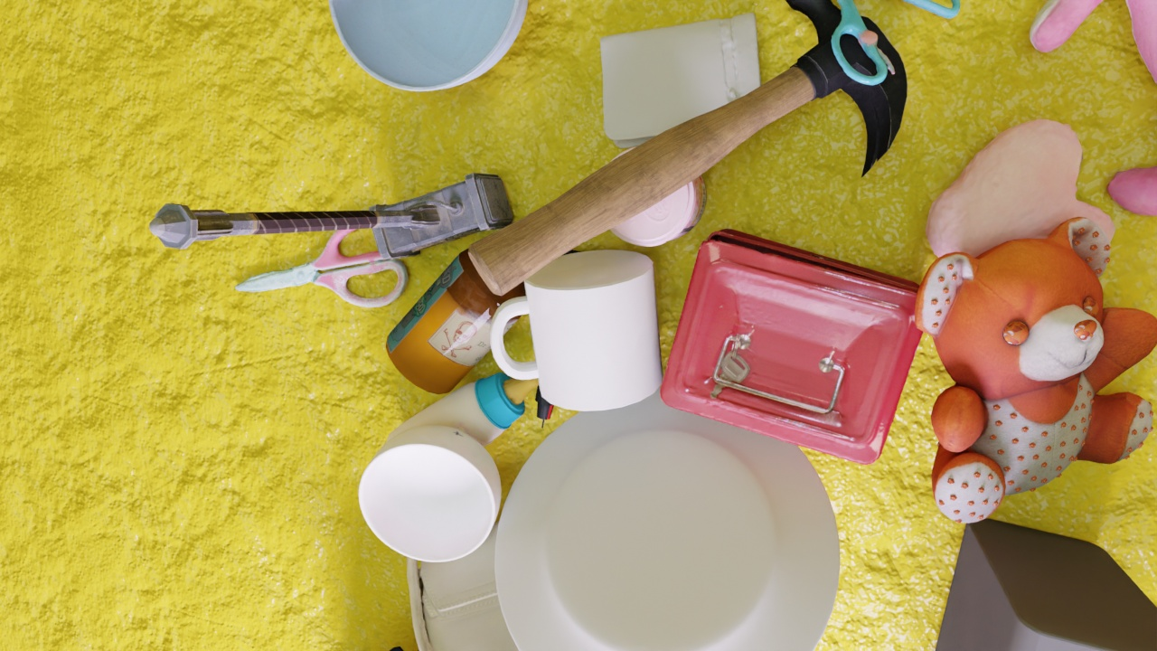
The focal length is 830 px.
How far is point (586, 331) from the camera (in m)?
0.550
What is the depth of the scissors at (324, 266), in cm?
71.1
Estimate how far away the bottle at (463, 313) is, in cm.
64.2
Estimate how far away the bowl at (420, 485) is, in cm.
63.2
